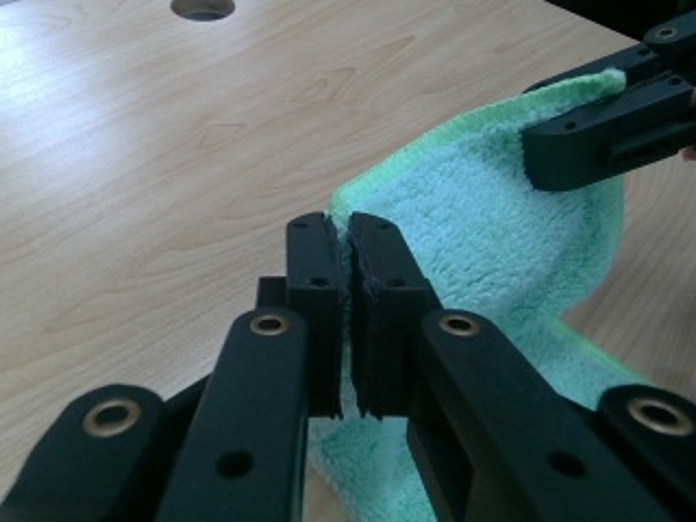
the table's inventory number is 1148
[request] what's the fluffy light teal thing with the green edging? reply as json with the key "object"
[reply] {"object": "towel"}
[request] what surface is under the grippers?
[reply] a light wood-grain table
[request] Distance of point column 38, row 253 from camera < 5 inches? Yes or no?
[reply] No.
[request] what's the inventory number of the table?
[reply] 1148
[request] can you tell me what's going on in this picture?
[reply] two black robot grippers are holding a fuzzy teal cloth over a light wood-grain table.
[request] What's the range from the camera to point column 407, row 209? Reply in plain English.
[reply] The depth is 5 inches.
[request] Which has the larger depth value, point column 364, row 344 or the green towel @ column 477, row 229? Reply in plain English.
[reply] It would be the green towel @ column 477, row 229.
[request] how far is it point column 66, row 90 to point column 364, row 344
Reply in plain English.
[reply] Roughly 11 inches in a straight line.
